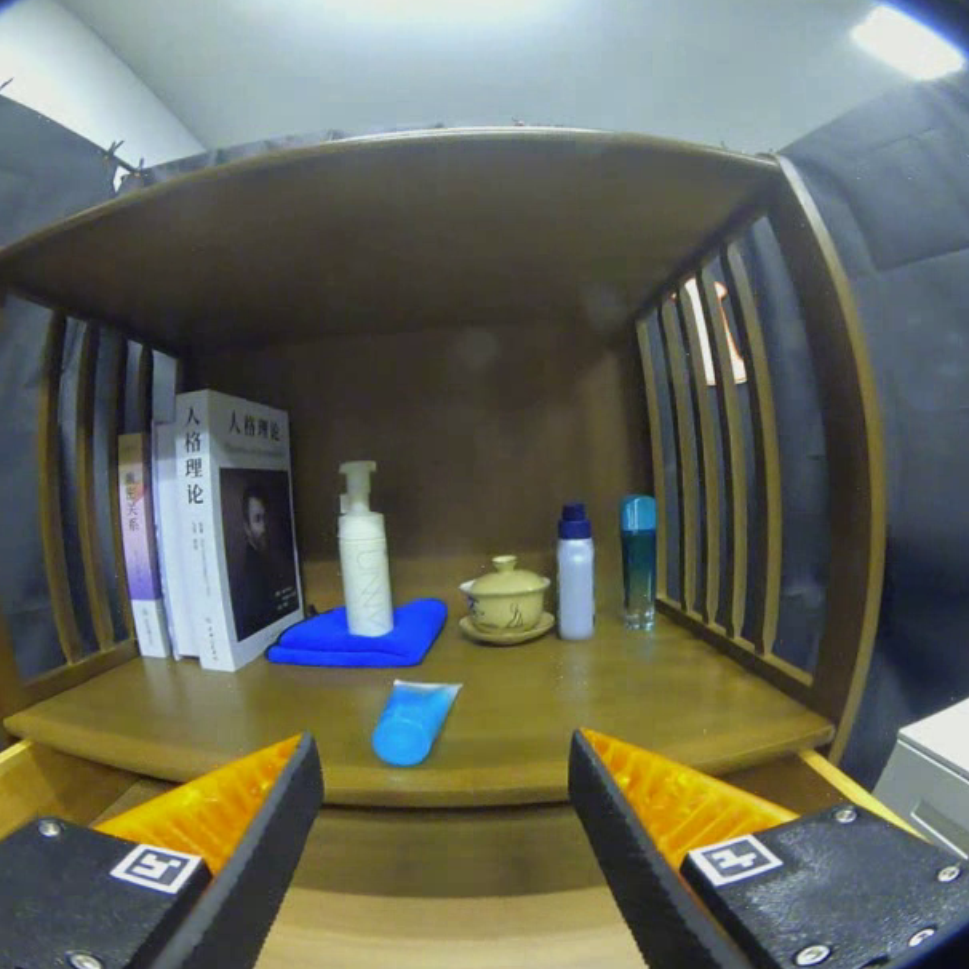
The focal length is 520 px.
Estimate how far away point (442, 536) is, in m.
0.56
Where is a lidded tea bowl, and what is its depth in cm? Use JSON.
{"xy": [506, 598], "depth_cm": 43.7}
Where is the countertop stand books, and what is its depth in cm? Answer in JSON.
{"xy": [223, 549], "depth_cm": 40.4}
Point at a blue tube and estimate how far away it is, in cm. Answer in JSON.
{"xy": [411, 723], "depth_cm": 25.0}
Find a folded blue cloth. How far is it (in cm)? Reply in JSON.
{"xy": [344, 648], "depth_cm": 41.7}
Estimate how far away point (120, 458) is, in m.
0.42
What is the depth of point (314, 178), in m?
0.23
